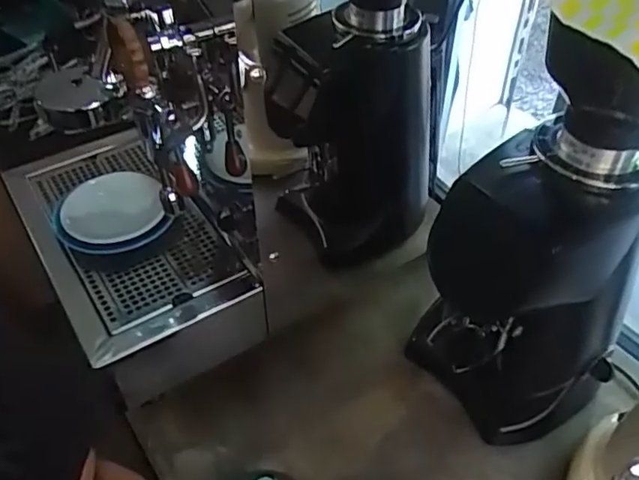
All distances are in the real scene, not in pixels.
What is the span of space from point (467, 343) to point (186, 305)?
347mm

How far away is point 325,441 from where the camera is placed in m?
0.741

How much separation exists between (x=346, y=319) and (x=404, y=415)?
0.161 metres

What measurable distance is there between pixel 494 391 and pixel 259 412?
0.302m

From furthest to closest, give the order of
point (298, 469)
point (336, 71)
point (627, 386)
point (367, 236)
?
1. point (367, 236)
2. point (336, 71)
3. point (627, 386)
4. point (298, 469)

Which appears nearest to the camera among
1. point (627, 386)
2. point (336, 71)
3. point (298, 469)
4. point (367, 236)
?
point (298, 469)

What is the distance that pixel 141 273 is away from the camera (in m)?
0.757

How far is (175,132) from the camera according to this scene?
2.206 ft

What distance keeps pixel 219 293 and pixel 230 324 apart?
45 millimetres

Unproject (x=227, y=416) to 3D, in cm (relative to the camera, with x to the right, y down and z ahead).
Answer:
(-11.9, 22.8, 77.1)

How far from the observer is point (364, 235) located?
0.992 meters

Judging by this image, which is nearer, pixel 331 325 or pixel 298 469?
pixel 298 469

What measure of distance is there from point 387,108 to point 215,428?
0.541 meters

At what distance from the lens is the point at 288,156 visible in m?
1.126

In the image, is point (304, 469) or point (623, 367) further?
point (623, 367)

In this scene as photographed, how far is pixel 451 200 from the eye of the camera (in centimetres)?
61.2

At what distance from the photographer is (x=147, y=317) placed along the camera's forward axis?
0.700m

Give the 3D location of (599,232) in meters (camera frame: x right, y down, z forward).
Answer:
(0.261, -0.007, 0.555)

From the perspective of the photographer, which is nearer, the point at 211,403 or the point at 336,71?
the point at 211,403

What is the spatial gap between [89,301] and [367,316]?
1.237 ft

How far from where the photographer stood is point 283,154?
1.127 m

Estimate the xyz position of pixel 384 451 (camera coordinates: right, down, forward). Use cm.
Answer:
(8.0, 26.0, 73.4)

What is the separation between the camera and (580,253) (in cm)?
56.7
